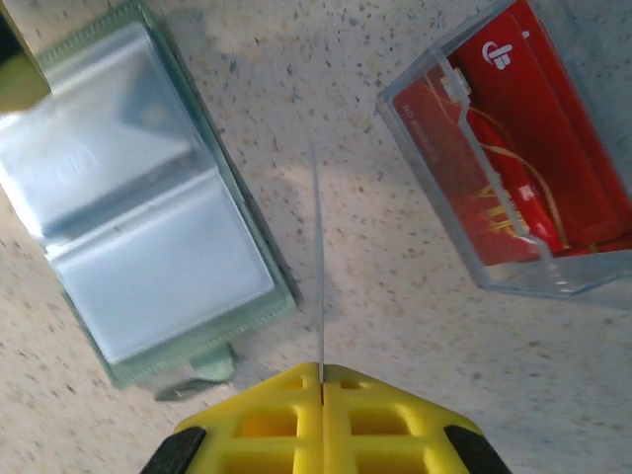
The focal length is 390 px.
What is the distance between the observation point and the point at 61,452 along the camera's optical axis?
209mm

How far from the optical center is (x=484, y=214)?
0.164 metres

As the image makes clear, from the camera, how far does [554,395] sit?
0.190 m

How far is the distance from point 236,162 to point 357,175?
0.058m

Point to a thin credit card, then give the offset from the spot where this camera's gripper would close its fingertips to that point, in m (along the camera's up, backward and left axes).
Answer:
[318,268], offset (0.021, -0.095, 0.001)

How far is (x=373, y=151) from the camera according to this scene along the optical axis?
7.05 inches

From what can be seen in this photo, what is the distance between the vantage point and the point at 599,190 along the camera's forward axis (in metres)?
0.129

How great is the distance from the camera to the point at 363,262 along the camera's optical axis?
0.611 ft

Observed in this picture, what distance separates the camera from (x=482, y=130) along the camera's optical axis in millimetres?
148

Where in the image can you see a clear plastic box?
(513,159)

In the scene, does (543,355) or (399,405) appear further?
(543,355)

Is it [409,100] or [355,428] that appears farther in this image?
[409,100]

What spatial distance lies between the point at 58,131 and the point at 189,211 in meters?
0.071

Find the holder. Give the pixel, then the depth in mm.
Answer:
(139, 207), 178 mm

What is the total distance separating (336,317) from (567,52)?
0.159 meters

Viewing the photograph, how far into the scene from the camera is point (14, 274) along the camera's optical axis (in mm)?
196

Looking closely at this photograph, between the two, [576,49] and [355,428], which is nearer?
[355,428]

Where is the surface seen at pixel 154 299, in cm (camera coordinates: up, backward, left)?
(-2.8, -18.6, 7.9)

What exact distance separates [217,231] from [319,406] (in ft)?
0.407

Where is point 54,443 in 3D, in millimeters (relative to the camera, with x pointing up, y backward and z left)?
(-110, -208, 143)
